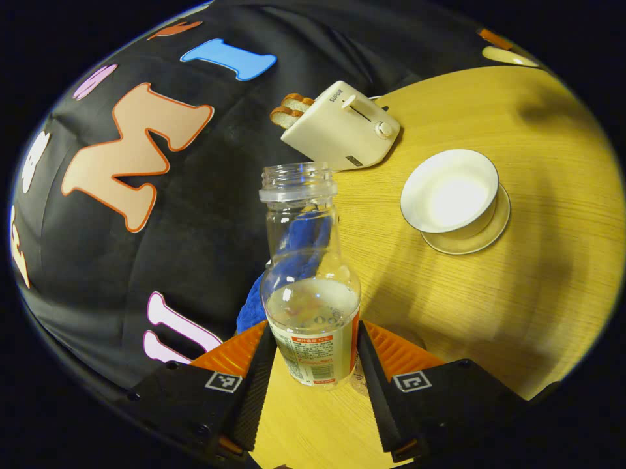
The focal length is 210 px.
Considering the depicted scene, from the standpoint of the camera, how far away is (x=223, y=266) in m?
0.472

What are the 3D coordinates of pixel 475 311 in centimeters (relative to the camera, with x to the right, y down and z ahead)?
(12.5, 6.7, 11.4)

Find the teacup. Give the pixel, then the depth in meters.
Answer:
(449,192), 0.158 meters

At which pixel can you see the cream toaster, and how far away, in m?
(340, 127), 0.281 m

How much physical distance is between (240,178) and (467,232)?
1.504 ft

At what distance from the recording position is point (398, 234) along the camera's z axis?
0.752ft

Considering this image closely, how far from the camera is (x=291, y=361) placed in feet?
0.351

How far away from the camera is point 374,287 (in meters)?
0.213

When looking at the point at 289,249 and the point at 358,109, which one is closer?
the point at 289,249

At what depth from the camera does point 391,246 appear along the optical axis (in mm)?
228

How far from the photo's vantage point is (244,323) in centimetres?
36.1

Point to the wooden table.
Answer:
(526, 293)

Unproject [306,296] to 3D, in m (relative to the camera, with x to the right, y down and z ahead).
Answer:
(-0.003, 0.033, 0.094)

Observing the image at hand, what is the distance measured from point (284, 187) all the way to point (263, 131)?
45.8cm

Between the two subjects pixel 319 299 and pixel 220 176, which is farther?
pixel 220 176

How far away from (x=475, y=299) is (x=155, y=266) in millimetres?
566

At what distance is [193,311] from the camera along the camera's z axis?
44.4 centimetres

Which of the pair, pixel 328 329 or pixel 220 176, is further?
pixel 220 176

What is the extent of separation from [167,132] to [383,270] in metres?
0.527

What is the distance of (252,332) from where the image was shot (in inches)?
4.42
